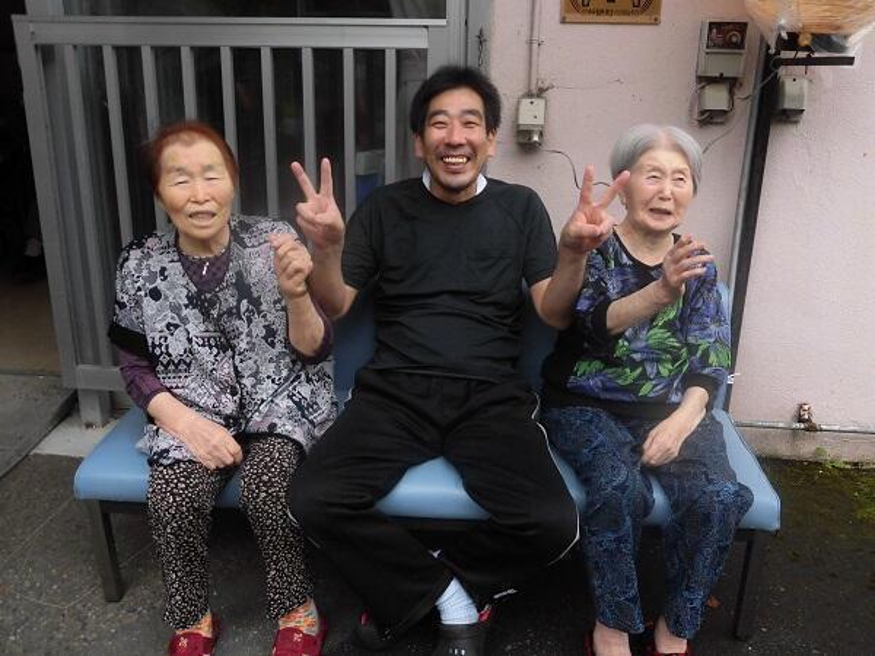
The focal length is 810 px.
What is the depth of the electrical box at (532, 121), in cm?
232.9
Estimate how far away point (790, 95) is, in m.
2.235
